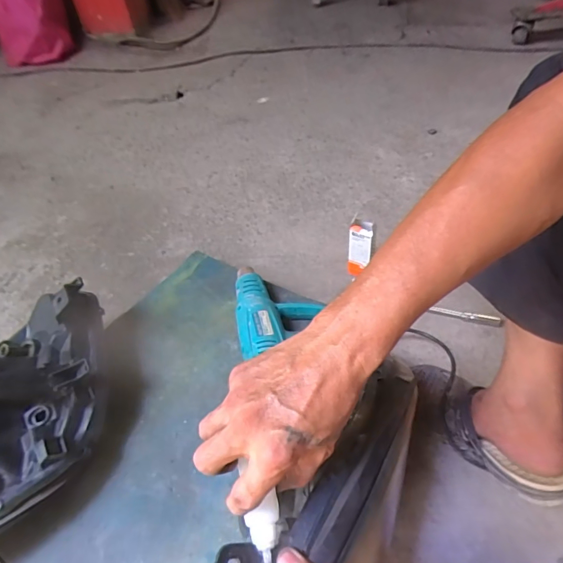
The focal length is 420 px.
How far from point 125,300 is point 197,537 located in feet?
1.66

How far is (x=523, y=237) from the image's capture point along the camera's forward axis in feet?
0.99

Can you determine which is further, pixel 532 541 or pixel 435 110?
pixel 435 110

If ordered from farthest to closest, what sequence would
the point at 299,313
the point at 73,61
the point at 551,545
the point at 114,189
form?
the point at 73,61 → the point at 114,189 → the point at 299,313 → the point at 551,545

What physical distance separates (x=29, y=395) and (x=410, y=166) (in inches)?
39.01

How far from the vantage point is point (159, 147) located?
4.270 ft

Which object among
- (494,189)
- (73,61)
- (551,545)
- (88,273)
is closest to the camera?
(494,189)

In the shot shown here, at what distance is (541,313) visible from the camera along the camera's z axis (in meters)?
0.47

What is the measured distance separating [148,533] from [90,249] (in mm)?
675

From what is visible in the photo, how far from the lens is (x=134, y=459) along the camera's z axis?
0.62 meters

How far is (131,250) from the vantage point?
38.99 inches

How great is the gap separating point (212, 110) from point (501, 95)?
0.92 metres

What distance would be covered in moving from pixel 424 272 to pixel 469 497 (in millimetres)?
450

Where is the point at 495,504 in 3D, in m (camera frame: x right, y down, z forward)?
(0.292, 0.305, 0.572)

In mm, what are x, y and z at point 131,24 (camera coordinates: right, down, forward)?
(-584, -998, 1627)

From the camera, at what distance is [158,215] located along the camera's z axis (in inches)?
42.36

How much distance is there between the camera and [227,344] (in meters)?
0.74

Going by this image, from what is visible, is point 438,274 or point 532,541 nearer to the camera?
point 438,274

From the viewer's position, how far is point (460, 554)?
54.0 cm

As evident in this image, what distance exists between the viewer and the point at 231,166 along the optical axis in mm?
1180

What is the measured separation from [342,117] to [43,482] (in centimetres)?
119.8

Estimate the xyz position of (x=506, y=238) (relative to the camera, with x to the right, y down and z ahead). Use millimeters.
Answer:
(160, -30, 297)

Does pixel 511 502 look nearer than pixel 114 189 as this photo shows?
Yes
